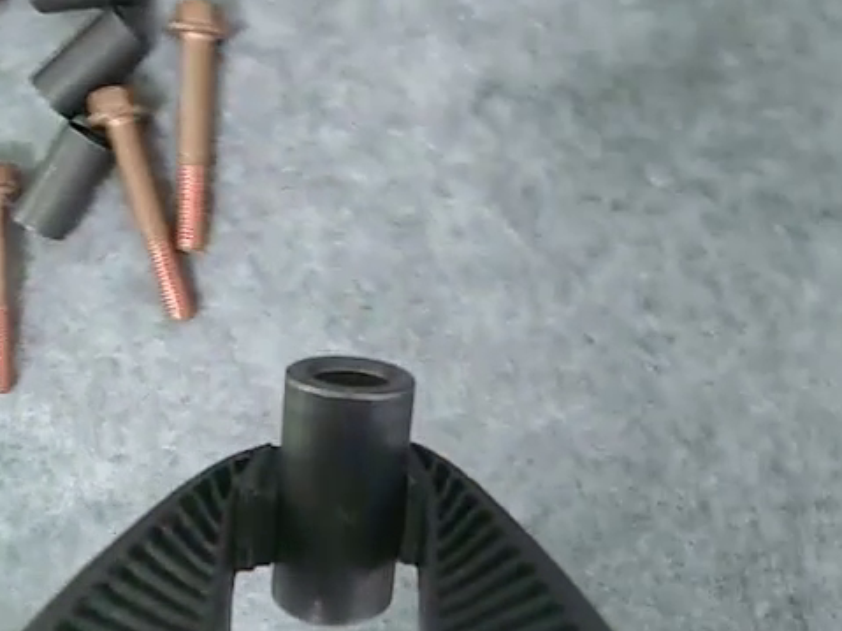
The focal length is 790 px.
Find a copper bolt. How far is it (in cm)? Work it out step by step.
Pixel: (113, 109)
Edges: (104, 88), (193, 312)
Apparent size = sqrt((193 - 104)^2 + (312 - 88)^2) = 241 px
Real size ≈ 7.2 cm
Depth = focal length * real size / apparent size = 790 * 7.2 / 241 = 23.6 cm
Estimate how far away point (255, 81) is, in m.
0.250
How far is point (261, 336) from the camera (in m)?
0.258
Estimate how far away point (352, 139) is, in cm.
24.9
